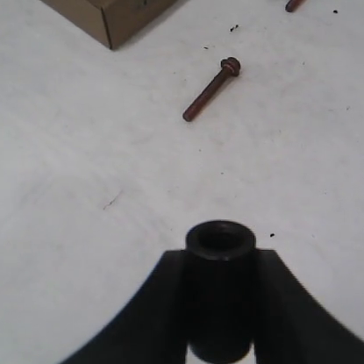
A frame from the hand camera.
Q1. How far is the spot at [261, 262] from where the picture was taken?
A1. 10.5 centimeters.

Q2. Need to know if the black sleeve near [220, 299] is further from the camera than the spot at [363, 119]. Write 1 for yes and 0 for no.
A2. 0

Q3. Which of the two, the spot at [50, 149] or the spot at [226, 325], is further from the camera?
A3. The spot at [50, 149].

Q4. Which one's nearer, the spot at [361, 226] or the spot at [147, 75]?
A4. The spot at [361, 226].

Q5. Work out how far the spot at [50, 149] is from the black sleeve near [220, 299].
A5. 29.9 centimeters.

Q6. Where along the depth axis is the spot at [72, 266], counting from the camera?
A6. 33.2 centimeters.

